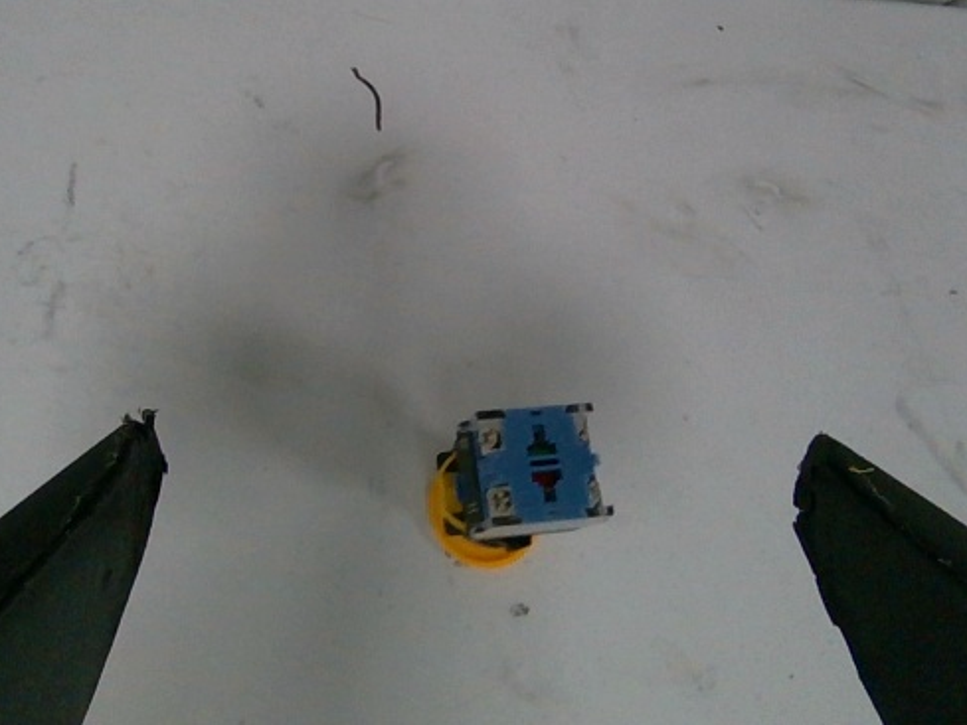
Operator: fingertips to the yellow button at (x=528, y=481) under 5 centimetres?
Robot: No
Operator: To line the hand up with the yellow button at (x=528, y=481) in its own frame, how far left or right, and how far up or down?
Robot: Right: 2.4 centimetres, then down: 7.8 centimetres
